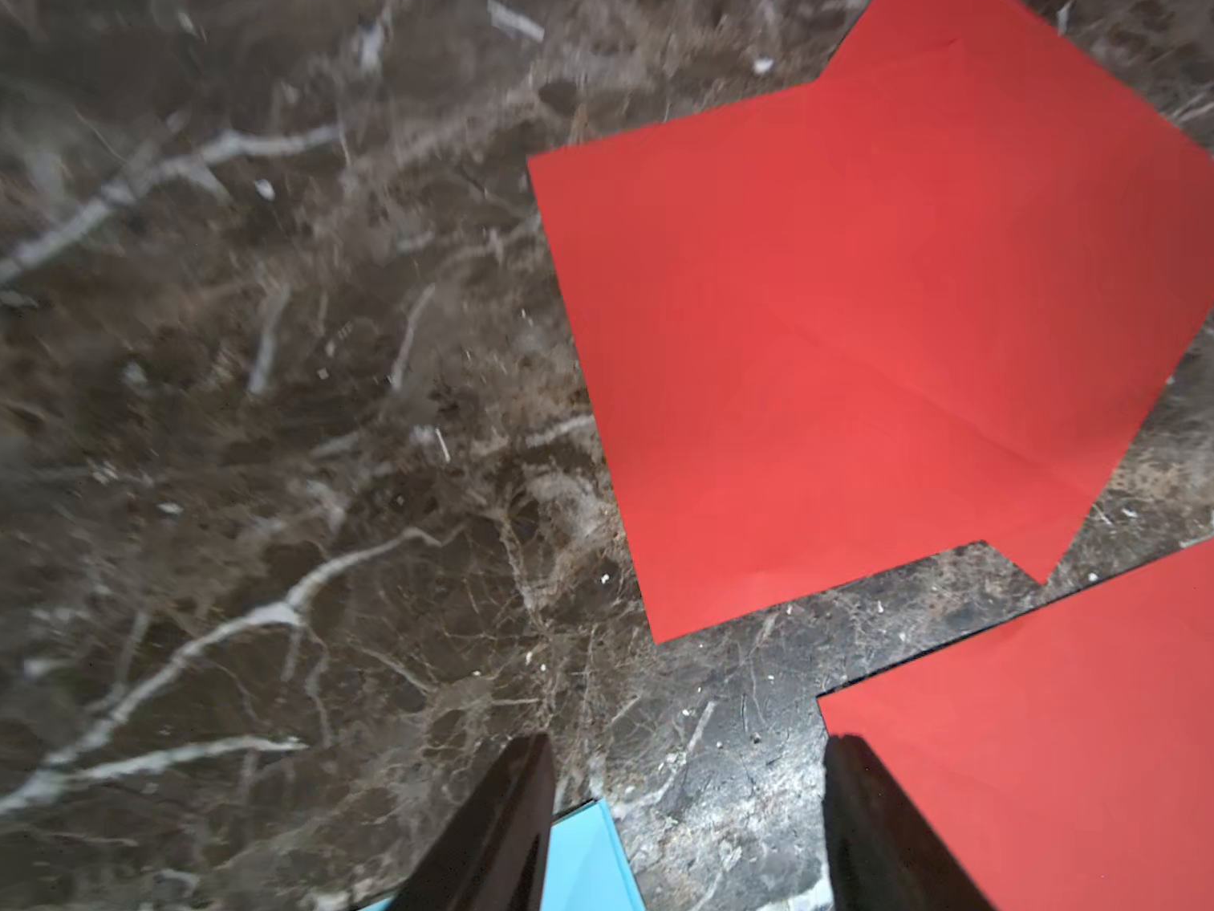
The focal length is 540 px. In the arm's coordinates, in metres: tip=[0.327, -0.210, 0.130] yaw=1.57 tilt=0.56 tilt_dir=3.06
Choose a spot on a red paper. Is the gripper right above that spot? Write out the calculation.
Red paper: at (1095, 745)
Where the gripper would land: (672, 624)
Error right in the picture ≈ 0.169 m
Error up in the picture ≈ -0.049 m
Picture right, in the arm's axes = (cos(yaw), sin(yaw)) = (cos(1.57), sin(1.57)) = (0.001, 1.000)
Picture up, in the arm's axes = (-sin(yaw), cos(yaw)) = (-1.000, 0.001)
Move = error right * picture right + error up * picture up = 0.169 * (0.001, 1.000) + (-0.049) * (-1.000, 0.001) = (0.049, 0.169) m
Target = tip + move = (0.327, -0.210) + (0.049, 0.169) = (0.376, -0.041) m
Length of the move = sqrt(0.049^2 + 0.169^2) = 0.176 m
Lined up (within 0.02 m)? 0.176 >= 0.02, so no
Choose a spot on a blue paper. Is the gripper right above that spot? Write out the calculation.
Blue paper: at (592, 905)
Where the gripper would land: (672, 624)
Error right in the picture ≈ -0.030 m
Error up in the picture ≈ -0.097 m
Picture right, in the arm's axes = (cos(yaw), sin(yaw)) = (cos(1.57), sin(1.57)) = (0.001, 1.000)
Picture up, in the arm's axes = (-sin(yaw), cos(yaw)) = (-1.000, 0.001)
Move = error right * picture right + error up * picture up = -0.030 * (0.001, 1.000) + (-0.097) * (-1.000, 0.001) = (0.097, -0.030) m
Target = tip + move = (0.327, -0.210) + (0.097, -0.030) = (0.424, -0.240) m
Length of the move = sqrt(0.097^2 + (-0.030)^2) = 0.102 m
Lined up (within 0.02 m)? 0.102 >= 0.02, so no
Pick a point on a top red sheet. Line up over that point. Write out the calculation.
Top red sheet: at (892, 273)
Where the gripper would land: (672, 624)
Error right in the picture ≈ 0.092 m
Error up in the picture ≈ 0.131 m
Picture right, in the arm's axes = (cos(yaw), sin(yaw)) = (cos(1.57), sin(1.57)) = (0.001, 1.000)
Picture up, in the arm's axes = (-sin(yaw), cos(yaw)) = (-1.000, 0.001)
Move = error right * picture right + error up * picture up = 0.092 * (0.001, 1.000) + 0.131 * (-1.000, 0.001) = (-0.131, 0.092) m
Target = tip + move = (0.327, -0.210) + (-0.131, 0.092) = (0.196, -0.118) m
Length of the move = sqrt((-0.131)^2 + 0.092^2) = 0.160 m
Lined up before the move (within 0.02 m)? 0.160 >= 0.02, so no
